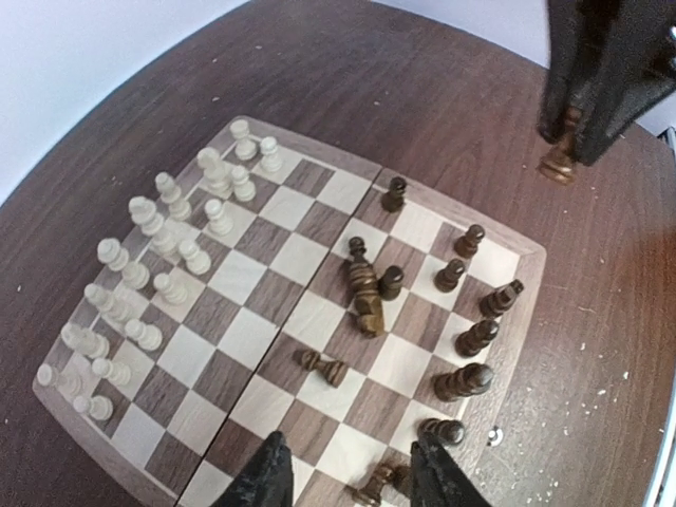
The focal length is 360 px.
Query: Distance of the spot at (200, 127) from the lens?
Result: roughly 31.9 centimetres
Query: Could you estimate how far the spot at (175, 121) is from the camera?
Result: roughly 32.4 centimetres
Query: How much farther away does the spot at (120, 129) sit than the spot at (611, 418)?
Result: roughly 11.2 centimetres
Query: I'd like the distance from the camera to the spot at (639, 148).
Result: roughly 35.1 centimetres
